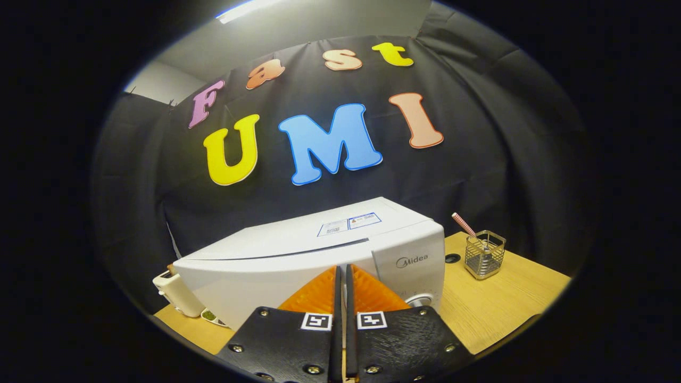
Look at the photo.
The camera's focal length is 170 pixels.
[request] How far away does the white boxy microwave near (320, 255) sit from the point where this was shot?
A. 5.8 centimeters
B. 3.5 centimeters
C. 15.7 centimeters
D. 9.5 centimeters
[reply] C.
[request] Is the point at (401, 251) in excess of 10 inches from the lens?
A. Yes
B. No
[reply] B.
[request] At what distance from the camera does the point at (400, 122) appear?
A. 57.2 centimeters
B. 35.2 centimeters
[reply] A.
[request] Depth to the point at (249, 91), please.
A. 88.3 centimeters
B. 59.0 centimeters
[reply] B.
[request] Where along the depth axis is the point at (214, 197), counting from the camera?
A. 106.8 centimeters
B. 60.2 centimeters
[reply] B.
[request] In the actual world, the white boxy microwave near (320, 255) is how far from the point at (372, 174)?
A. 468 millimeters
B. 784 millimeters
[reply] A.
